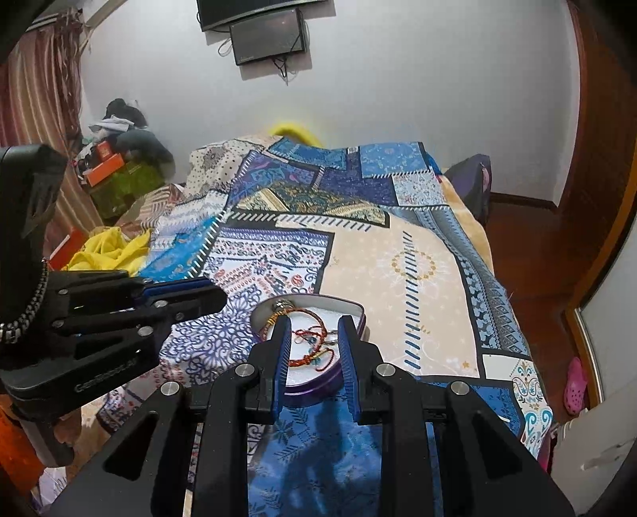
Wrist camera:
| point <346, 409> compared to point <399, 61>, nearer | point <346, 409> |
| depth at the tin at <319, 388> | 159 millimetres |
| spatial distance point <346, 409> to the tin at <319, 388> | 30 millimetres |
